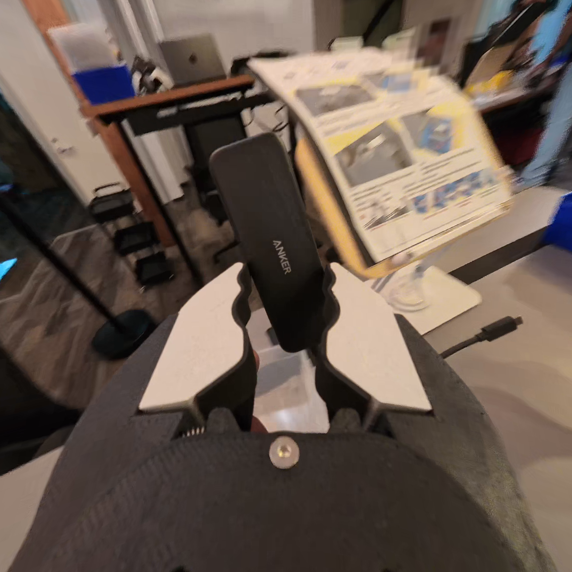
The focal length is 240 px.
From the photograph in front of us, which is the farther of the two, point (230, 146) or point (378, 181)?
point (378, 181)

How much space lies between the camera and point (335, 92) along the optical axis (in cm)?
37.5

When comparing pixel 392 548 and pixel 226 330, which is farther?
pixel 226 330

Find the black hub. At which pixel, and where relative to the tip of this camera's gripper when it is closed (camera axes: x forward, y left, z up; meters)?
[269, 235], offset (-0.016, 0.009, 0.016)

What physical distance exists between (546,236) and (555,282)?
0.494 feet

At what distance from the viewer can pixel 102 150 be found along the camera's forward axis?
2.933 metres

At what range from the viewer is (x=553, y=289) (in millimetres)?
458

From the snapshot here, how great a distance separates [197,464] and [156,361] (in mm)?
36

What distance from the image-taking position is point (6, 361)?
1.899ft

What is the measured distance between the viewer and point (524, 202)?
0.689 meters

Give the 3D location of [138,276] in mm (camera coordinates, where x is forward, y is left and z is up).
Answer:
(2000, 1233, 76)

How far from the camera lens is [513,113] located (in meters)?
2.045

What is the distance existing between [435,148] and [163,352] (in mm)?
470

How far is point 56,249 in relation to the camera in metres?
2.936

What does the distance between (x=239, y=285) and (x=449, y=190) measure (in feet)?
1.334

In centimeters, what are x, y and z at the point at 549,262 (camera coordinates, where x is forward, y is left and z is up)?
(51.1, -56.1, 5.0)

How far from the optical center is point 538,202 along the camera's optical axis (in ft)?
2.225

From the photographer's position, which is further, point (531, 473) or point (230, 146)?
point (531, 473)
